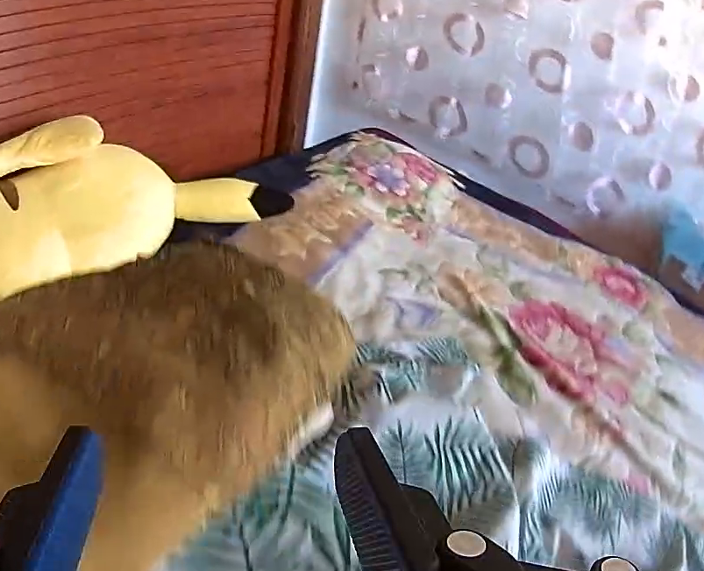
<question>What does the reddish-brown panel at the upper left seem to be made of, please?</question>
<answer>Wood, or something wood-like</answer>
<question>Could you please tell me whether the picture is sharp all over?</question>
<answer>No, parts of it look blurred, especially the brown furry item in the foreground.</answer>
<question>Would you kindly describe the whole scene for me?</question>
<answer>A bed is covered with a floral cloth and leaf-print bedding, with a yellow plush toy and a large brown furry item on the left. Behind it are a reddish-brown panel and a pale surface patterned with circles and rings. The two dark jaws of a gripper reach in from the bottom edge.</answer>
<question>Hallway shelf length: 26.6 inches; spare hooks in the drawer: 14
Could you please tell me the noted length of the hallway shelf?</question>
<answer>26.6 inches</answer>
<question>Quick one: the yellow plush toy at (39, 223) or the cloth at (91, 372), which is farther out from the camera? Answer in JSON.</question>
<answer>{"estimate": "yellow plush toy"}</answer>
